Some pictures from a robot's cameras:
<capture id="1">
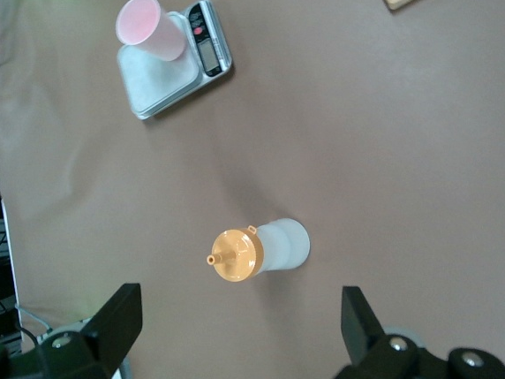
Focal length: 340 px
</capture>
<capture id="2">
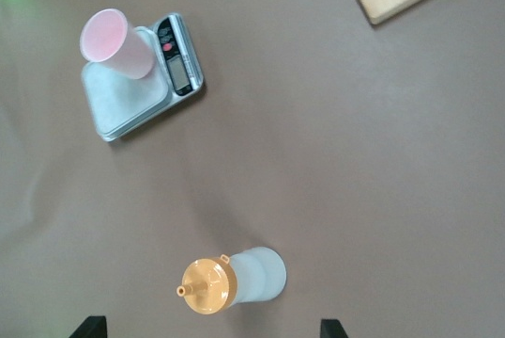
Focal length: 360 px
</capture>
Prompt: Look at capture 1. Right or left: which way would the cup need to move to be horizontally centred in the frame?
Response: Right.

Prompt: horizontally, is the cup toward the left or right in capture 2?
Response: Left.

